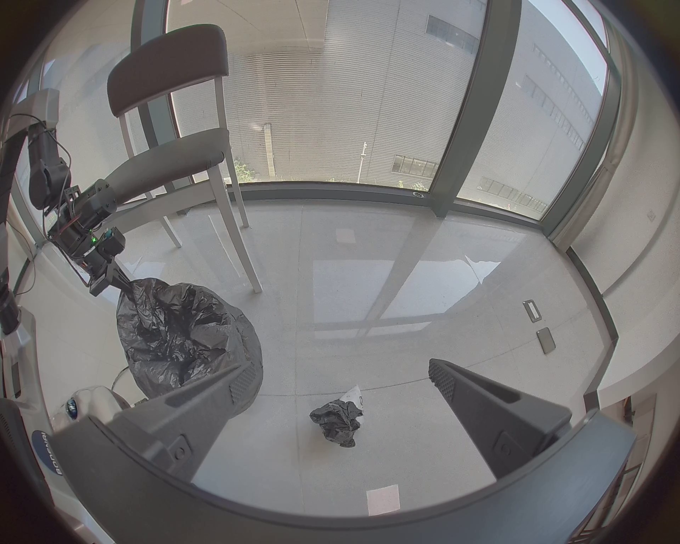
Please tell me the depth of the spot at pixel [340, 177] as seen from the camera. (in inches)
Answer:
37 in.
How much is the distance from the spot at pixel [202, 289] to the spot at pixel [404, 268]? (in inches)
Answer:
26 in.
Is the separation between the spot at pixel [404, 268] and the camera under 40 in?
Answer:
Yes.
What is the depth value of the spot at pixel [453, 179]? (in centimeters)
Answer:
83 cm.
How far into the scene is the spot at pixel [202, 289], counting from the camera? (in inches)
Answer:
12 in.
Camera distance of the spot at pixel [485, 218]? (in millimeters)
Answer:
1103 mm.
